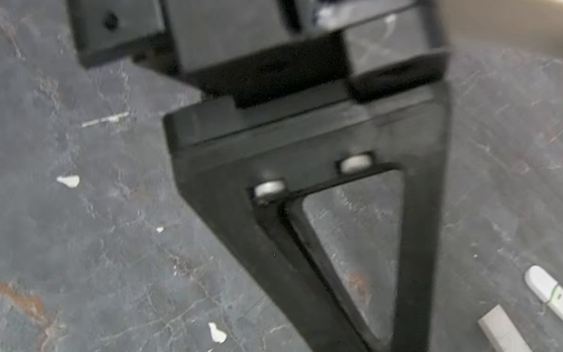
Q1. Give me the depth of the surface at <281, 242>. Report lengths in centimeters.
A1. Its depth is about 11 centimeters.

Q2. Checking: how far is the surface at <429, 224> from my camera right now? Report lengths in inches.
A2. Looks like 4 inches.

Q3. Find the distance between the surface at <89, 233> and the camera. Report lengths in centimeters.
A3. Around 26 centimeters.

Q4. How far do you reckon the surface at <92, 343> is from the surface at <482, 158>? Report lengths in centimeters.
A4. Just about 29 centimeters.

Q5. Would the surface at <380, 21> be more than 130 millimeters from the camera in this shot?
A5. no

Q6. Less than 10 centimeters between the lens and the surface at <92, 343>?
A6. no

